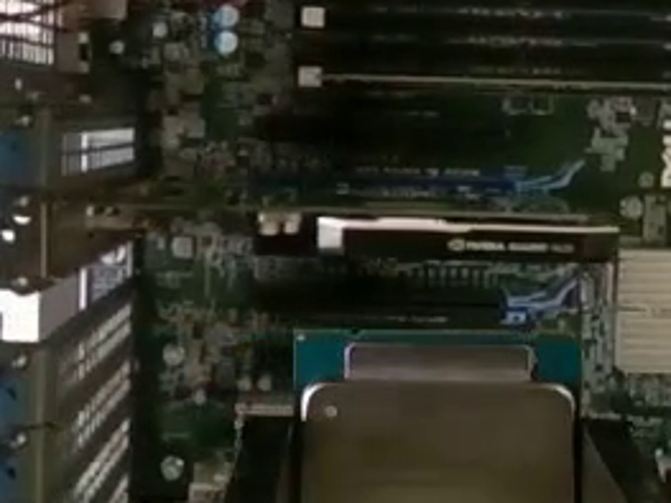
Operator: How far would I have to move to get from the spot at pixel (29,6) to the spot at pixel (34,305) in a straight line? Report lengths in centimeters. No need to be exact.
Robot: 9 cm
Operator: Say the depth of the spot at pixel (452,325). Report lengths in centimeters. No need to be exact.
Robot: 37 cm
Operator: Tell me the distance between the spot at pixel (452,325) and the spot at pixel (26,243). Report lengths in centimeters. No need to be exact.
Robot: 16 cm
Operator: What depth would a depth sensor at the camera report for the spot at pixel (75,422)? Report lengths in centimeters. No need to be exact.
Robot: 30 cm
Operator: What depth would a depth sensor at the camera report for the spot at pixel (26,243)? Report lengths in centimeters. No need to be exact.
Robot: 26 cm
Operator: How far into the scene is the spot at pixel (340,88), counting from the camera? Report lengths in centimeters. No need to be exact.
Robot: 35 cm
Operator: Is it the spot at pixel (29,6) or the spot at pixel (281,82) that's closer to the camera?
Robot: the spot at pixel (29,6)
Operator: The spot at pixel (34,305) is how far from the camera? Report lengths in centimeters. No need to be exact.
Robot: 26 cm
